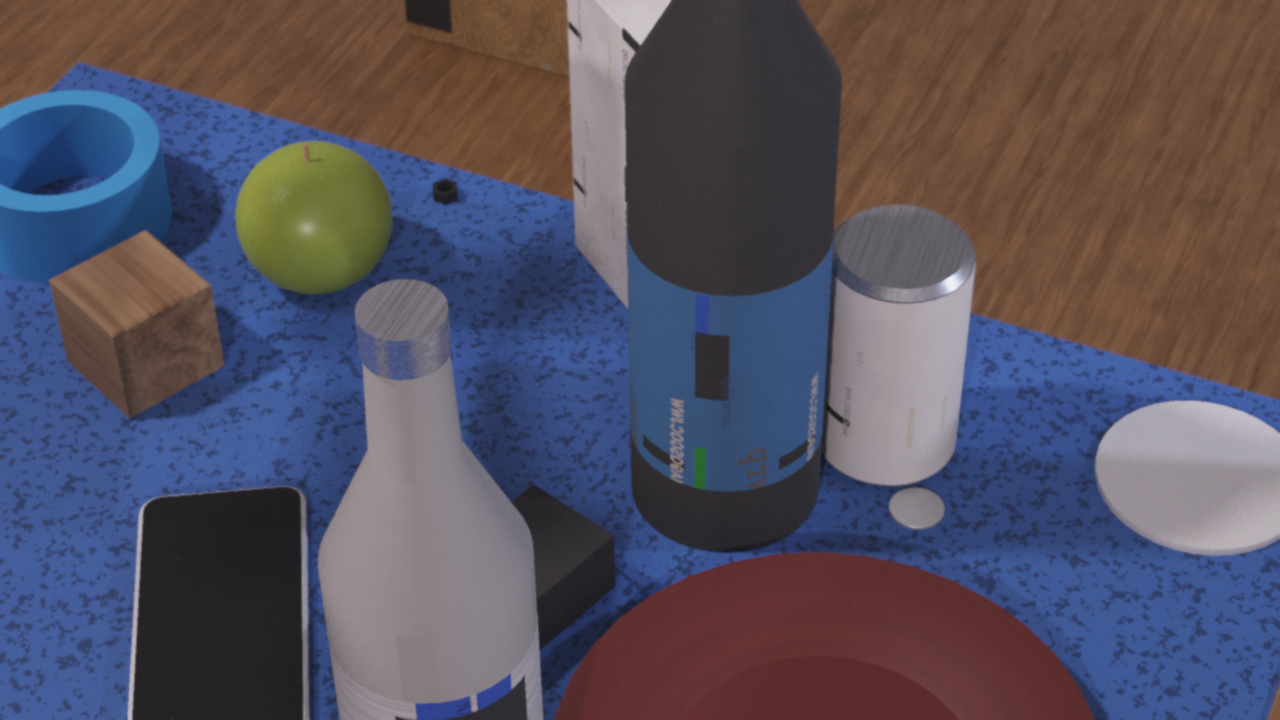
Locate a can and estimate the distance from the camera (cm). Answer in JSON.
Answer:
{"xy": [896, 344], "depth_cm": 108.8}

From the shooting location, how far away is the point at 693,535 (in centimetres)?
111.9

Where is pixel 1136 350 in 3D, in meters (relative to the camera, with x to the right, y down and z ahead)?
(0.488, -0.009, 2.425)

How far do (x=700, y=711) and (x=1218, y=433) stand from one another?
299 mm

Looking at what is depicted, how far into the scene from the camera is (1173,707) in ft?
3.461

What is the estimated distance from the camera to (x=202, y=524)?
1128mm

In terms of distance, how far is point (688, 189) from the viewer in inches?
38.80

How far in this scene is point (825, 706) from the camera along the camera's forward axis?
1.052 m

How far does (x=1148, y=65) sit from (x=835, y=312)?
177.1 centimetres

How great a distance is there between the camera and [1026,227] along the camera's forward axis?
2566 millimetres

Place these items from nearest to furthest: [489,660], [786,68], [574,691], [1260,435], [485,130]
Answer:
[489,660]
[786,68]
[574,691]
[1260,435]
[485,130]

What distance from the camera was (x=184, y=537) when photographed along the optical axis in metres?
1.122

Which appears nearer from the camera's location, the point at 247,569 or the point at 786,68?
the point at 786,68

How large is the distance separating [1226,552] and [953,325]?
0.542 feet

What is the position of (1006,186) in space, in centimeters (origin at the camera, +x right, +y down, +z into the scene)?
(38.8, -18.4, 261.6)

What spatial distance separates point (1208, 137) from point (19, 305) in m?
1.713

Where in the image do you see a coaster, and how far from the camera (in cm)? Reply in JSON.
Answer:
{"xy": [1193, 477], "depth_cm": 115.0}

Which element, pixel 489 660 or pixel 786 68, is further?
pixel 786 68

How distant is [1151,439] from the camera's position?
116.9 centimetres
